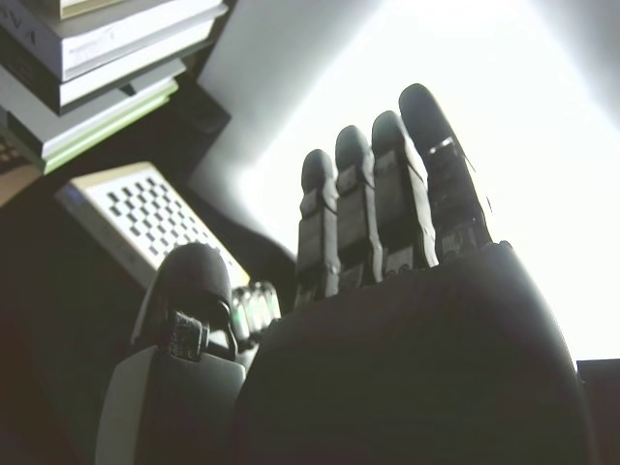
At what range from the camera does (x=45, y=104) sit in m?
0.229

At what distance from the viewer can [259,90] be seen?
53.4cm

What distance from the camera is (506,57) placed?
0.383 metres

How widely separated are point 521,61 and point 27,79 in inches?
19.03

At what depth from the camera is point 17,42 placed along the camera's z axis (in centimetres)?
19.5

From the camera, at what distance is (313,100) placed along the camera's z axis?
51.1 cm

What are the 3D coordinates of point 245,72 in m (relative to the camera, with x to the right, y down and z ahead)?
(-0.140, -0.285, 0.519)

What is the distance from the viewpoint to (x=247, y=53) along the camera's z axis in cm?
49.7

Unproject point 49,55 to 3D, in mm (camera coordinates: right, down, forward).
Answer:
(-175, -119, 192)

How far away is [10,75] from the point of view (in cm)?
22.2

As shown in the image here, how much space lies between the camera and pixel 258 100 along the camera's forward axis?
21.54 inches

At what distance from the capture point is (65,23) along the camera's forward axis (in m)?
0.183

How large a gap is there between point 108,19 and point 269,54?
324mm

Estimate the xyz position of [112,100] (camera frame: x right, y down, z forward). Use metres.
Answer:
(-0.184, -0.124, 0.266)
